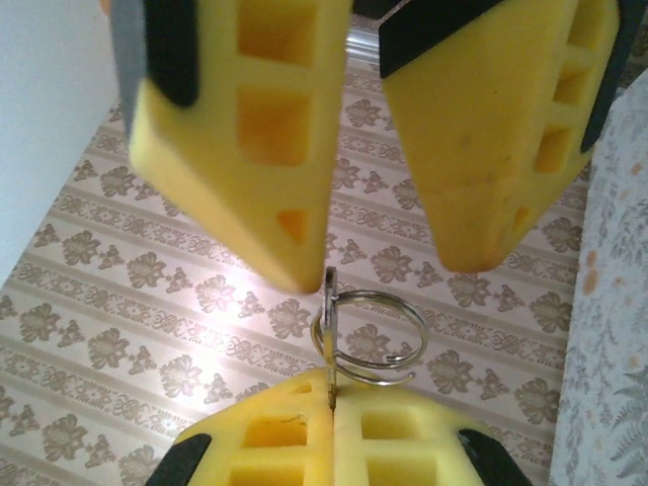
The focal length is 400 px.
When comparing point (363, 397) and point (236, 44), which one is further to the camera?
point (363, 397)

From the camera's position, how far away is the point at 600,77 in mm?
77

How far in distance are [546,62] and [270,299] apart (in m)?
0.624

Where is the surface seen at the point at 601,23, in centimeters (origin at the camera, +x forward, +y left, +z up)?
(7.2, -5.1, 4.0)

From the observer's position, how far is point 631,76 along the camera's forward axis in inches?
27.23

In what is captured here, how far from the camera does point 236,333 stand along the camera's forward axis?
25.62 inches

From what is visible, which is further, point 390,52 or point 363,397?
point 390,52

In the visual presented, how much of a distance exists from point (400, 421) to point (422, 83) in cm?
8.0

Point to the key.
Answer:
(331,305)

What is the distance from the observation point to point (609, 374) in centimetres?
48.7

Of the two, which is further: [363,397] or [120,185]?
[120,185]

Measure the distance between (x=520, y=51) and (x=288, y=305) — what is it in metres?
0.613

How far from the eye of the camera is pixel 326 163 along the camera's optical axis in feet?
0.188

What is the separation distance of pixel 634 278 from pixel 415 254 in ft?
1.000

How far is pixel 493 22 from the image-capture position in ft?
0.268

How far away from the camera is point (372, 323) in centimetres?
65.1

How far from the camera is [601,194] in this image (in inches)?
25.08

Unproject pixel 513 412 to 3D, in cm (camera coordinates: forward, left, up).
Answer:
(59.2, -28.2, -25.6)
